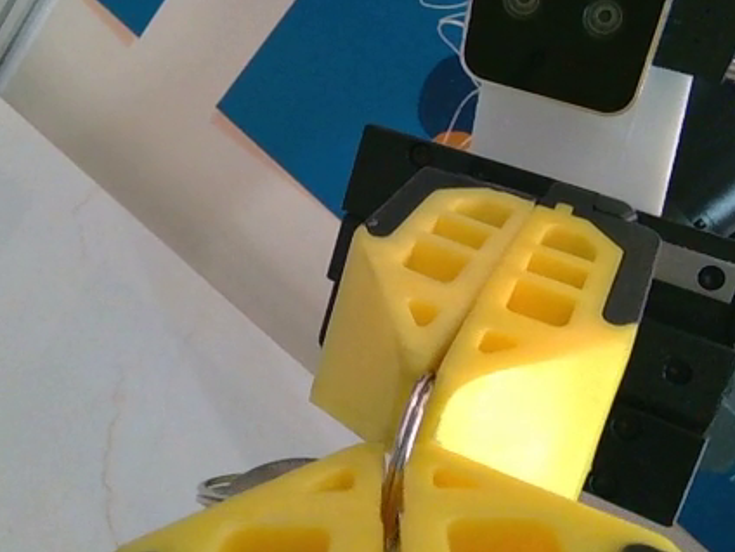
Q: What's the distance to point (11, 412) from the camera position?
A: roughly 18.6 in
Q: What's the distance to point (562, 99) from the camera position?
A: roughly 6.0 in
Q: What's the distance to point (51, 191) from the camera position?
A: roughly 25.9 in
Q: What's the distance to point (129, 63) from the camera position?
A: roughly 28.9 in
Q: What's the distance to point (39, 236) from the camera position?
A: roughly 23.8 in
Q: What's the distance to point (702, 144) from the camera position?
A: roughly 8.3 in
